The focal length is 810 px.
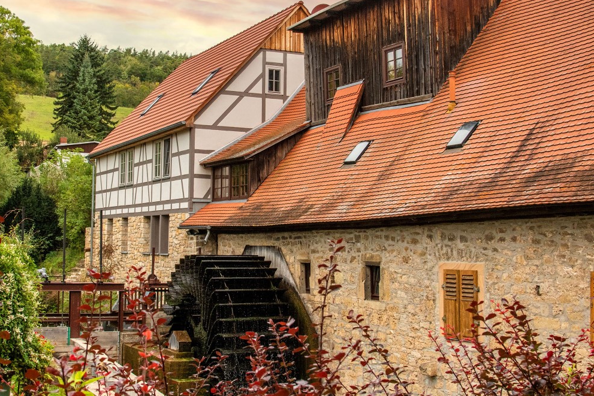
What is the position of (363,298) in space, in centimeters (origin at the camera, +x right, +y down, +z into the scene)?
(99, 151, 1258)

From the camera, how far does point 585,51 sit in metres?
11.5

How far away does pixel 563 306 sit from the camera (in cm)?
924

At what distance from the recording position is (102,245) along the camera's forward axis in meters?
26.1

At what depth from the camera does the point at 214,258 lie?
15.7m

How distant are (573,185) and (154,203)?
15130 mm

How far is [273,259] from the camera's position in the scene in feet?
51.1

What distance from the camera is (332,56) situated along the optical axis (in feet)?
54.9

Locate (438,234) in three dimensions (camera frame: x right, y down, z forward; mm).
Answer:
(1861, 477, 11036)

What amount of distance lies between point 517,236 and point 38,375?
7707 mm

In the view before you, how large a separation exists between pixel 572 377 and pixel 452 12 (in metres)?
10.3

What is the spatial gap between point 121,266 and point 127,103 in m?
43.0

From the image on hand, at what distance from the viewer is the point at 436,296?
11056 mm

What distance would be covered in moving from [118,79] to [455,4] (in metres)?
61.7

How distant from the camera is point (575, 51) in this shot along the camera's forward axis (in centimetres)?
1167

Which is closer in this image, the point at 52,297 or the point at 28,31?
the point at 52,297

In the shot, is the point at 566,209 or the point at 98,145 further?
the point at 98,145

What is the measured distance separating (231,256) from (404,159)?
4.76 meters

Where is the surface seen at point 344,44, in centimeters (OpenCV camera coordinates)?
(96, -310, 1641)

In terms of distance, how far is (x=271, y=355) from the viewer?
33.7 ft

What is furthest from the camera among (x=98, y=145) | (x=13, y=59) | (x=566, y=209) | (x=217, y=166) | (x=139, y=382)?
(x=13, y=59)

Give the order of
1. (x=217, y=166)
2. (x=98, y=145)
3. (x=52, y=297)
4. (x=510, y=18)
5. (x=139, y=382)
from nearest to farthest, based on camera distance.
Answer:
1. (x=139, y=382)
2. (x=510, y=18)
3. (x=217, y=166)
4. (x=52, y=297)
5. (x=98, y=145)

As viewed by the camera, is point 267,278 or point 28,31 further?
point 28,31
